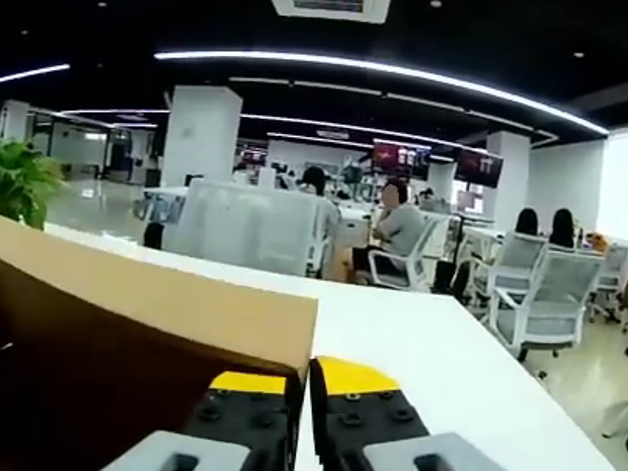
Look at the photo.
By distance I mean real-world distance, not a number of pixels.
[INFO] the spot at [443, 275]–the spot at [533, 169] distance: 3.08 m.
[INFO] estimated depth of the spot at [533, 0]: 1.59 m.
[INFO] camera-to-spot at [390, 248] distance: 2.62 m.
[INFO] nearer to lens (the spot at [533, 169] / the spot at [421, 63]): The spot at [421, 63].
[INFO] farther from lens, the spot at [443, 275] or the spot at [449, 38]: The spot at [443, 275].
[INFO] the spot at [164, 113] z-depth: 4.49 m.
